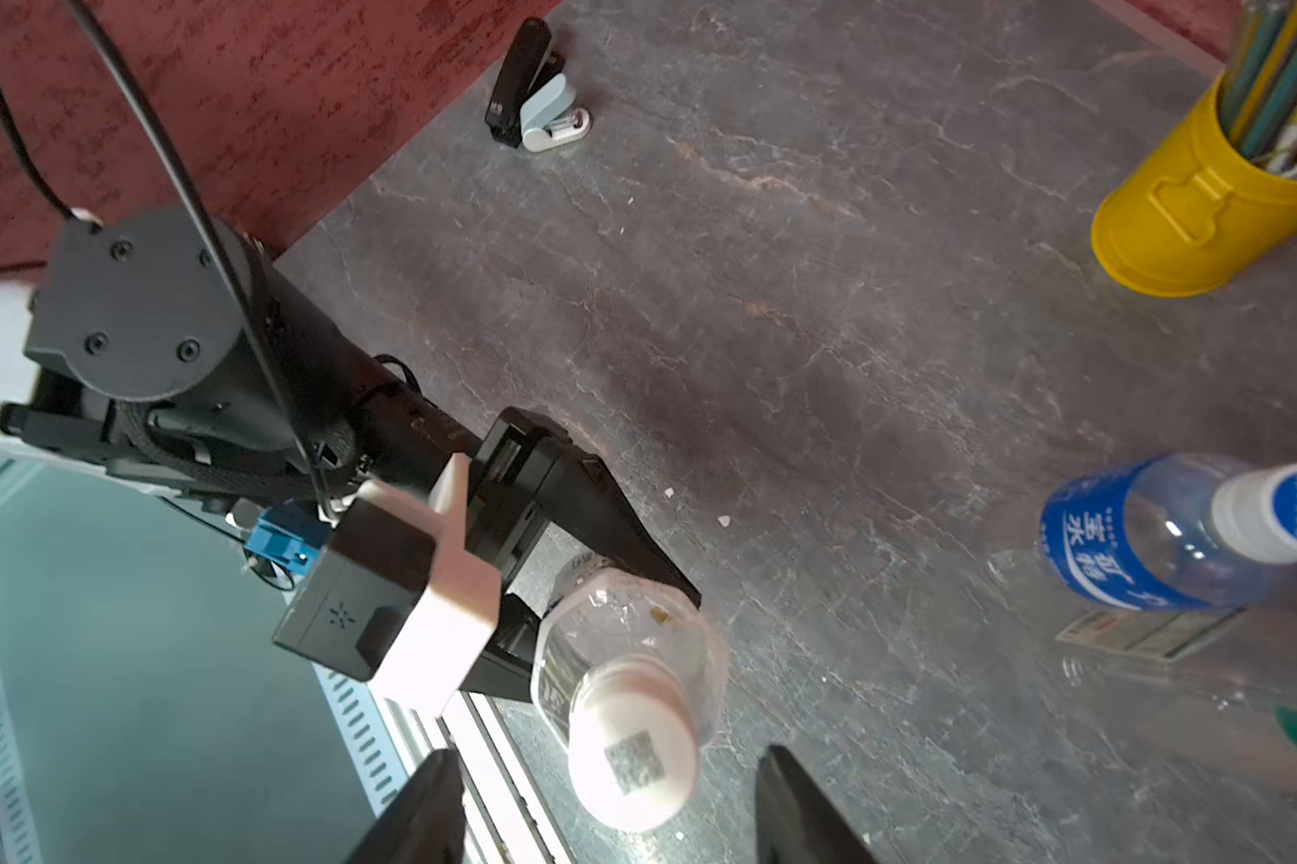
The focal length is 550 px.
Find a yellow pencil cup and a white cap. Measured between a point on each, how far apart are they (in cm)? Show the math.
Yellow pencil cup: pixel (1198, 213), depth ≈ 32.0 cm
White cap: pixel (629, 726), depth ≈ 12.3 cm
Difference across the image ≈ 39.5 cm
Depth difference = 32.0 − 12.3 = 19.7 cm
Distance = √(difference across the image² + depth difference²) = √(39.5² + 19.7²) = 44.1 cm
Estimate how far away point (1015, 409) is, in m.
0.40
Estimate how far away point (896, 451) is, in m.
0.41
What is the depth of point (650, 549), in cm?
21.3
